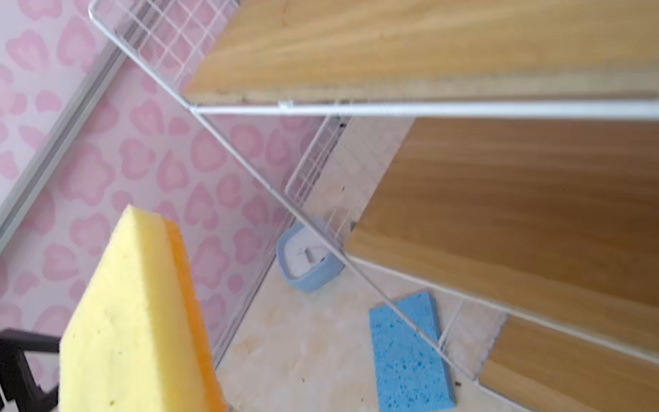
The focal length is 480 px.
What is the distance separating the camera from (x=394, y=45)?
0.169 m

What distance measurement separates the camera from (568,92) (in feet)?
0.426

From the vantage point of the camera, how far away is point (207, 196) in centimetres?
80.0

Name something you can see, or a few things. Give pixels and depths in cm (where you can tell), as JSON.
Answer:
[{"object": "pale yellow sponge", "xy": [127, 403]}, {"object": "small light-blue clock", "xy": [309, 259], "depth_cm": 71.4}]

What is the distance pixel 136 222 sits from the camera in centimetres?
13.1

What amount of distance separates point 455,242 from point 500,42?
0.646ft

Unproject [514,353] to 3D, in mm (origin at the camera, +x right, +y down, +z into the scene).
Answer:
(164, 131, 525)

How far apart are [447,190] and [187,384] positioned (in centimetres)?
27.9

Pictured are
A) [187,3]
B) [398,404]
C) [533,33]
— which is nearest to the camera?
[533,33]

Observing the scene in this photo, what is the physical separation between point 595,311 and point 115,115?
62.5 centimetres

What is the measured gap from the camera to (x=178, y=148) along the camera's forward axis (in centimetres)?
75.3

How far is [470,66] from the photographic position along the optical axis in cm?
14.4

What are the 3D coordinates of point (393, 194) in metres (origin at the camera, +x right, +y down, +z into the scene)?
(0.041, -0.008, 0.378)

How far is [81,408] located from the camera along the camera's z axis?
12.5 cm

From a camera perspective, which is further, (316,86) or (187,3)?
(187,3)

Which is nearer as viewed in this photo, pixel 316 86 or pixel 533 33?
pixel 533 33

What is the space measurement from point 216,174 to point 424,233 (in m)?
0.533

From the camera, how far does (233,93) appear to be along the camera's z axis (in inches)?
9.01
